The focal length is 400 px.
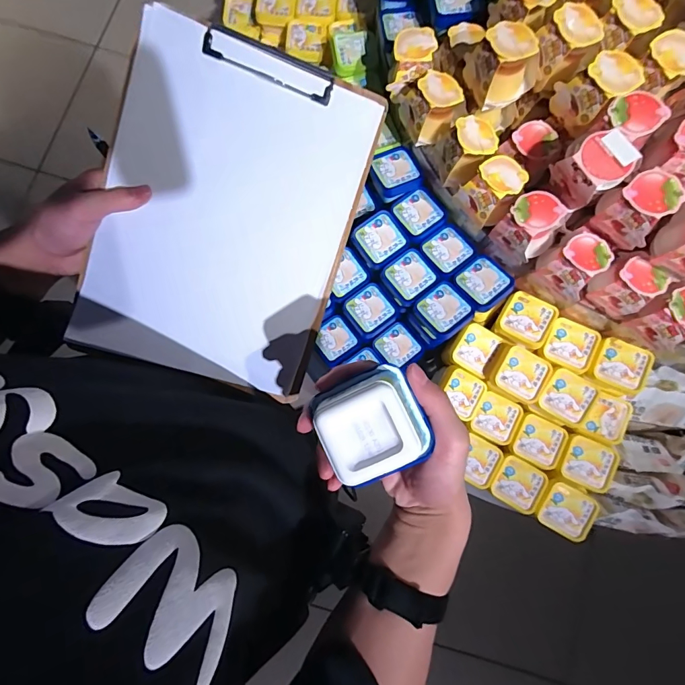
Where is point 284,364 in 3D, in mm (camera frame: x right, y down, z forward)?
(-59, 22, 409)

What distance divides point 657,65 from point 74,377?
68.3cm

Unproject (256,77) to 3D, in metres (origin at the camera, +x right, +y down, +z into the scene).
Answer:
(-0.078, -0.240, 0.362)

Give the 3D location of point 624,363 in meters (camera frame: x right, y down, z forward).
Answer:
(0.417, 0.030, 0.592)

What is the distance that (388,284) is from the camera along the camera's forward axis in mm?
632

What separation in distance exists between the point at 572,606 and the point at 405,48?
2.01 m

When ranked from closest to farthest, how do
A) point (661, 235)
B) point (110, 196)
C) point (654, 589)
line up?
point (110, 196) < point (661, 235) < point (654, 589)

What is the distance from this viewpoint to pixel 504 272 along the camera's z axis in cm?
60.2

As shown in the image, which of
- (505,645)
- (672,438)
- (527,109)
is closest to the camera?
(527,109)

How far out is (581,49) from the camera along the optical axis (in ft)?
1.56

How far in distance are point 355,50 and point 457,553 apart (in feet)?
2.40

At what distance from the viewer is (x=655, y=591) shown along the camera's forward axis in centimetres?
166.0

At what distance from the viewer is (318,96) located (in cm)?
36.9

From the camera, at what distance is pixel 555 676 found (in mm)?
1387

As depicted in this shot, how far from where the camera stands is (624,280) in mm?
501

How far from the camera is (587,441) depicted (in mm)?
611

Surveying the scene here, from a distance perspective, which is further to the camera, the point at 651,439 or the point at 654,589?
the point at 654,589

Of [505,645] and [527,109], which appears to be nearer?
[527,109]

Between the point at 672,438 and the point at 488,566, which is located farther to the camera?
the point at 488,566

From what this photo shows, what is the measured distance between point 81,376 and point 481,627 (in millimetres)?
1812

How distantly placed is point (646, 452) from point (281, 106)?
0.75 m

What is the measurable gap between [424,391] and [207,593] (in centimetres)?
17.5

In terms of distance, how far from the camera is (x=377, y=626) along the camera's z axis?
0.999ft
